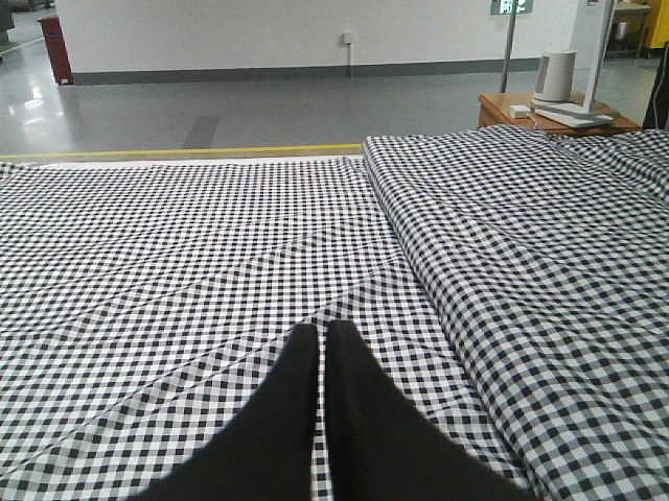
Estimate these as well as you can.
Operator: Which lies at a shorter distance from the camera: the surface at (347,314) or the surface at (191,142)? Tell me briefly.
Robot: Going with the surface at (347,314).
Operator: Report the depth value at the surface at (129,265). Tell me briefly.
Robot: 101.3 centimeters, roughly.
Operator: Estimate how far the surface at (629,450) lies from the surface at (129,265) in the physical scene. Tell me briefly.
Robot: About 85.9 centimeters.
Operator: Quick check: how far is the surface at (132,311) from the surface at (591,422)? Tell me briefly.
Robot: They're about 69.3 centimeters apart.
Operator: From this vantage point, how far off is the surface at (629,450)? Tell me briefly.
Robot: It's 51.0 centimeters away.
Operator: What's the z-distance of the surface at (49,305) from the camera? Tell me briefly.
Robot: It's 90.5 centimeters away.
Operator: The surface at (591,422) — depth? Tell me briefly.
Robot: About 54.2 centimeters.
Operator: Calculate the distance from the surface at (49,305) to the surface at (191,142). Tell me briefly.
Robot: Straight line: 254.7 centimeters.
